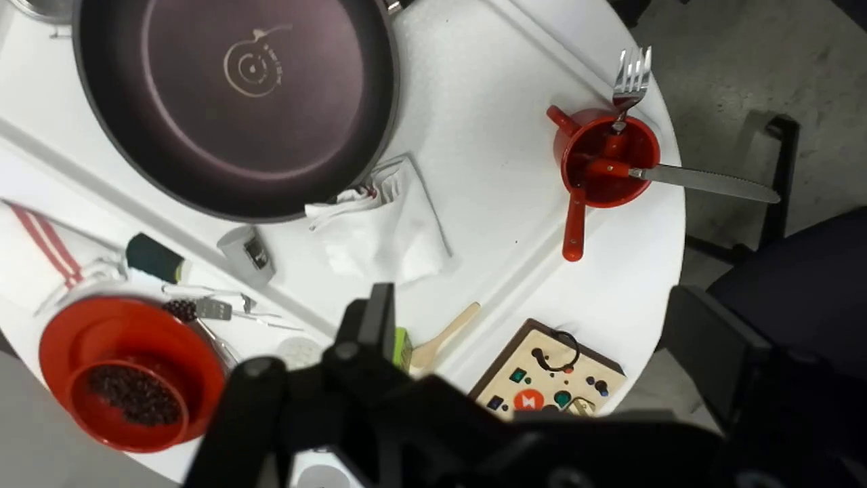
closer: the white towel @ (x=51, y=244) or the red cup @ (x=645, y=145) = the red cup
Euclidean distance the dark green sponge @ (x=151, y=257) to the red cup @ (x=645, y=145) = 57.9 cm
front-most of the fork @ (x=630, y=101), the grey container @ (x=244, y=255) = the fork
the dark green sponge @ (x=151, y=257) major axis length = 7.3 cm
